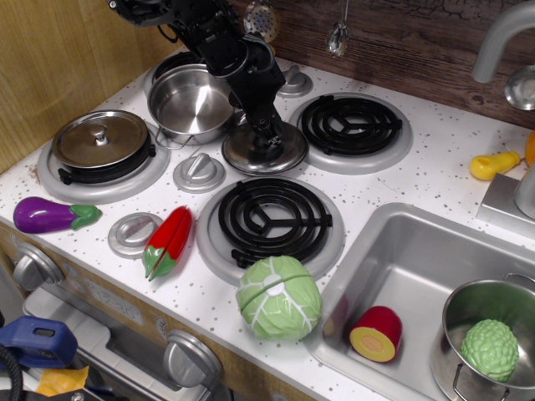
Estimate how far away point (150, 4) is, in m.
0.332
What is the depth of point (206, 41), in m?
0.409
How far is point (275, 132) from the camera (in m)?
0.462
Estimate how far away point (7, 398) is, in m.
0.207
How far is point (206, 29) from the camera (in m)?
0.413
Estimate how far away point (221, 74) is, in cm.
43.2
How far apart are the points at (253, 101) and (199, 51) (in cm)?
6.8
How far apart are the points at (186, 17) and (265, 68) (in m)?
0.095
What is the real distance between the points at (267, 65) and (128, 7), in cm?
14.6
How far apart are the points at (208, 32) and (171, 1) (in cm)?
7.3
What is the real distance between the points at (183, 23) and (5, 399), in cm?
28.3
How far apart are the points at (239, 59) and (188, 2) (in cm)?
8.7
